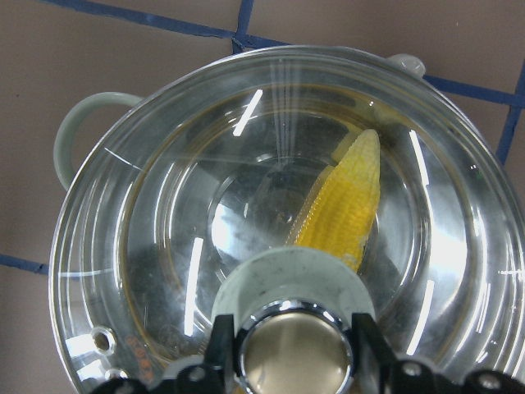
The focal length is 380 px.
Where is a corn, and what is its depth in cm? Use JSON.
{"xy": [334, 221], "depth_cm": 24.6}
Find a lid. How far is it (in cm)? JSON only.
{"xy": [195, 185], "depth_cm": 23.7}
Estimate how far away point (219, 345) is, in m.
0.129
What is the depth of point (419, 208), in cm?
24.5
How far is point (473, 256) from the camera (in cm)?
20.9
